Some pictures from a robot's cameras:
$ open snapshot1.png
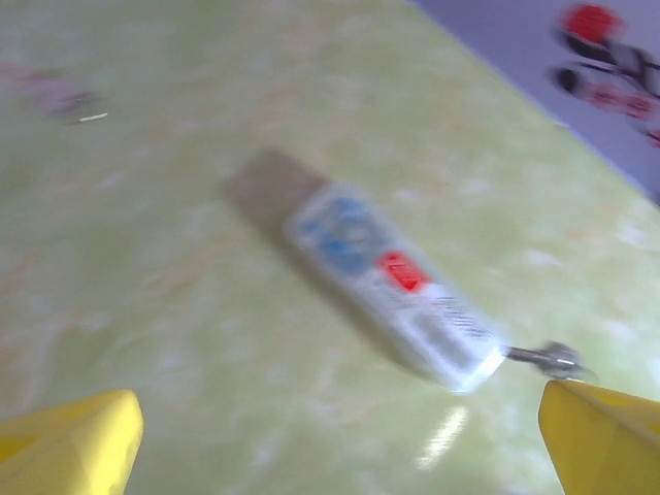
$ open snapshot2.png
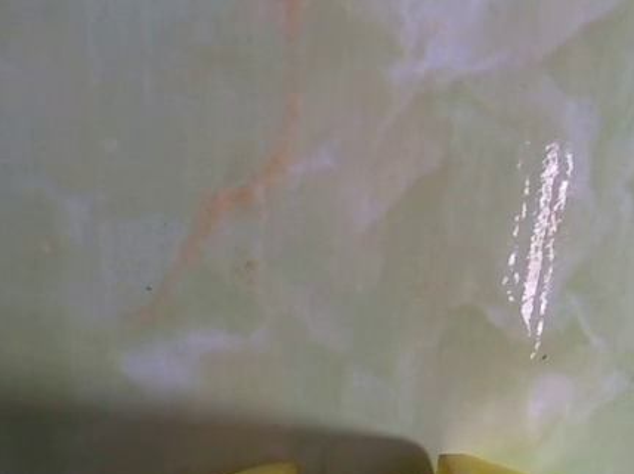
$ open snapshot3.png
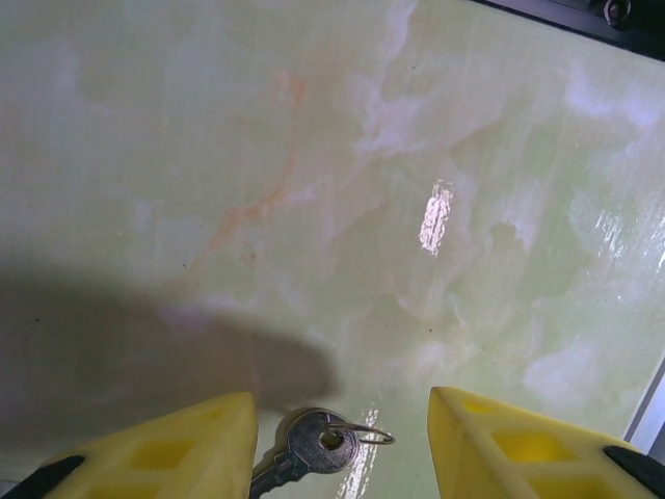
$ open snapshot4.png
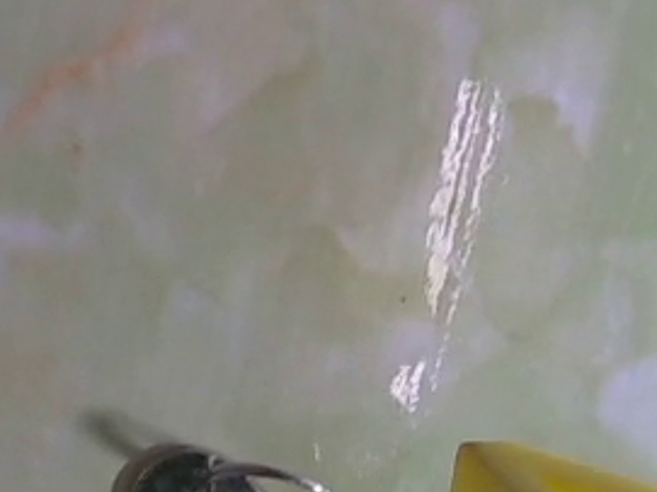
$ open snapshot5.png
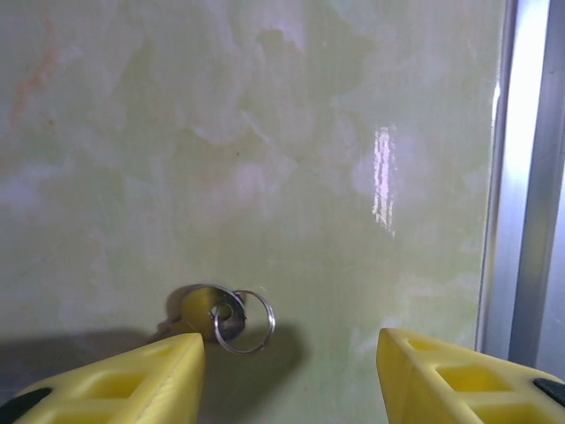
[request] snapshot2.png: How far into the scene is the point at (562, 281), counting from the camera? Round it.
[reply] 3 in
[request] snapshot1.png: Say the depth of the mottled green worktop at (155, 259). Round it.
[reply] 9 in
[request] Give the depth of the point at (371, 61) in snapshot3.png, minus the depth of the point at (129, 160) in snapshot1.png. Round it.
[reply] -6 in
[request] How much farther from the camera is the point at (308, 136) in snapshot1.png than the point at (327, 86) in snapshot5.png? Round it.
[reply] 6 in
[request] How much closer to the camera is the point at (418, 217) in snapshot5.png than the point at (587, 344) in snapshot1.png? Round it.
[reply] 5 in
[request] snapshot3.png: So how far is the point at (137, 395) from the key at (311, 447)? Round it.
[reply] 2 in
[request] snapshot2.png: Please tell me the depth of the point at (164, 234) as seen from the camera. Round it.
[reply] 3 in
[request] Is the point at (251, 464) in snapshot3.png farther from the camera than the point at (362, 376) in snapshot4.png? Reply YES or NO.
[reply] NO
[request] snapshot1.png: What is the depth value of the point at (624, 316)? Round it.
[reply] 9 in
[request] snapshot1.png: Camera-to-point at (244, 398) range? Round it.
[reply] 8 in
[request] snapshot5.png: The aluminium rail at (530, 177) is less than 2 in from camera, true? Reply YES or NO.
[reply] NO
